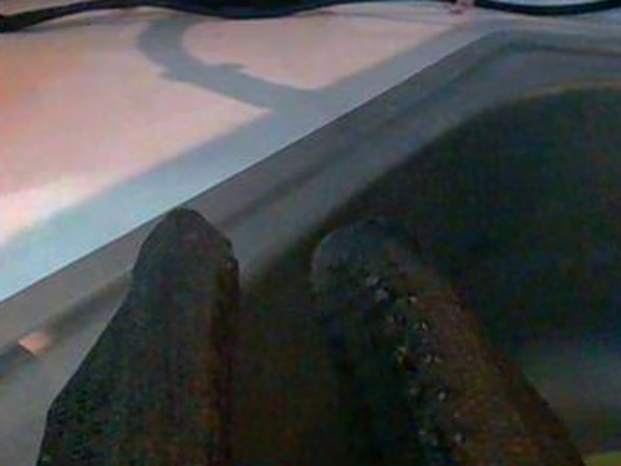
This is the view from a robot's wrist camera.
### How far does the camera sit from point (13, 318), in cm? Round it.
17

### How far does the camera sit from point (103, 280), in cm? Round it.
18

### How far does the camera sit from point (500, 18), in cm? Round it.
44

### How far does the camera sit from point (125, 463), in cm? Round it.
6

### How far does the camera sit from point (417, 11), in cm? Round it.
47

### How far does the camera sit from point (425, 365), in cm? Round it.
7

